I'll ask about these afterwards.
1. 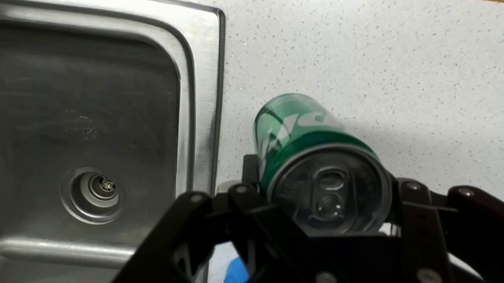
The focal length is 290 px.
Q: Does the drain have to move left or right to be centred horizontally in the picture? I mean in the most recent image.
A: right
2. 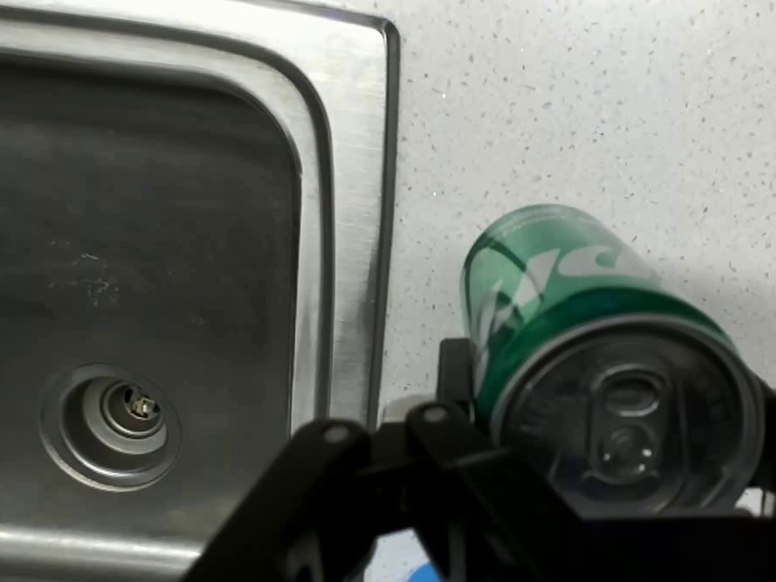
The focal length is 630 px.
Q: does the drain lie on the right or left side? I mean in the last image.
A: left
